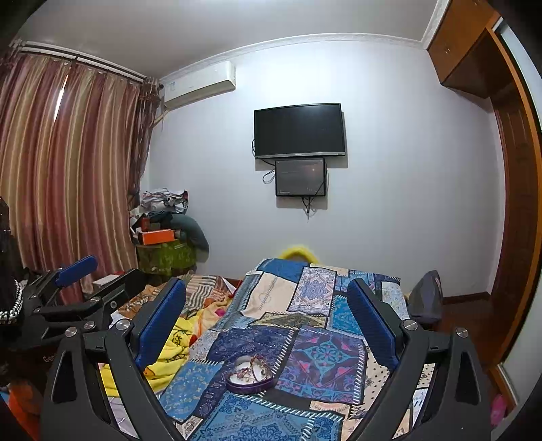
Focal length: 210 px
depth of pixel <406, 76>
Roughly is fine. 118 centimetres
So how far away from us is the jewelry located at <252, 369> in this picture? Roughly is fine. 39 centimetres
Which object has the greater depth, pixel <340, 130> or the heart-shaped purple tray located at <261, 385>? Pixel <340, 130>
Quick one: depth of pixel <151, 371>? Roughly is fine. 43 centimetres
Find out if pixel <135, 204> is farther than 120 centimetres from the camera Yes
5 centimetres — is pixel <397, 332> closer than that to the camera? No
